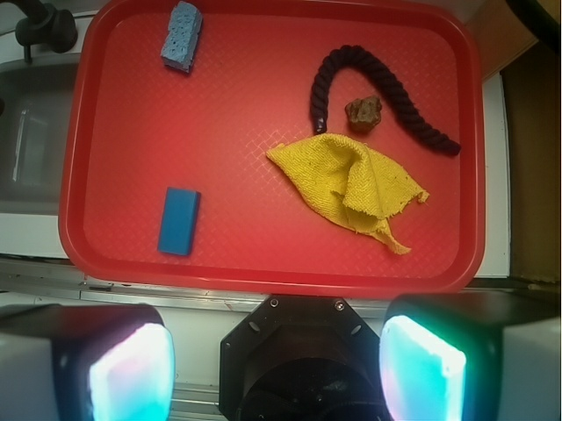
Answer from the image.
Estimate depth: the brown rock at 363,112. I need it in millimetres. 266 millimetres
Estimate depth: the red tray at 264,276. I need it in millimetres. 272 millimetres
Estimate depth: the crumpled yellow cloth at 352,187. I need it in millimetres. 256 millimetres
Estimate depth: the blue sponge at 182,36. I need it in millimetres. 275 millimetres
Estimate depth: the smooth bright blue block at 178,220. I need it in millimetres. 270 millimetres
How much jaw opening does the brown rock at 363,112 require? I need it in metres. 0.031 metres
